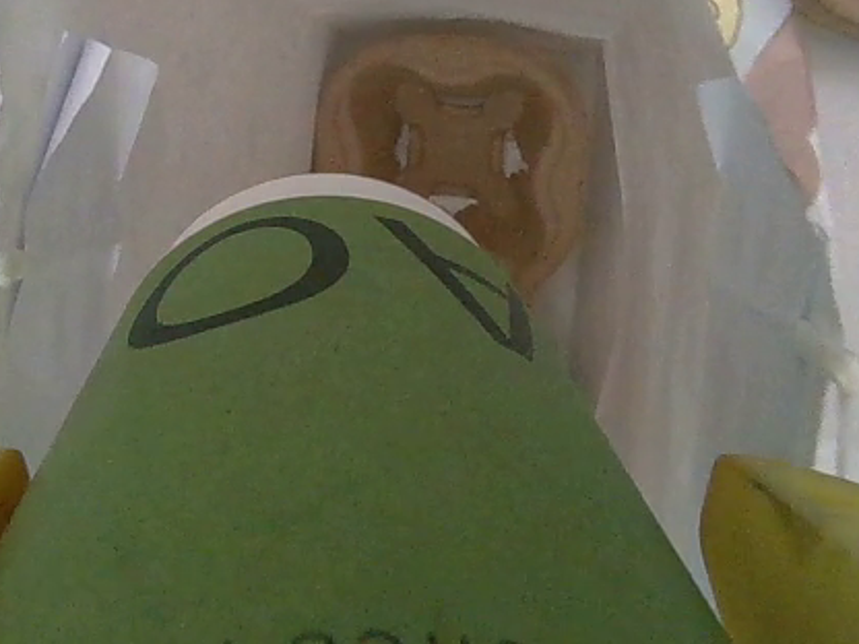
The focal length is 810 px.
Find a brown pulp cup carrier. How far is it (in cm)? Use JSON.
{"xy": [428, 114], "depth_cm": 35.2}
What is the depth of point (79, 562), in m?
0.06
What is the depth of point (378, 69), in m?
0.33
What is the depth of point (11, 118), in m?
0.12
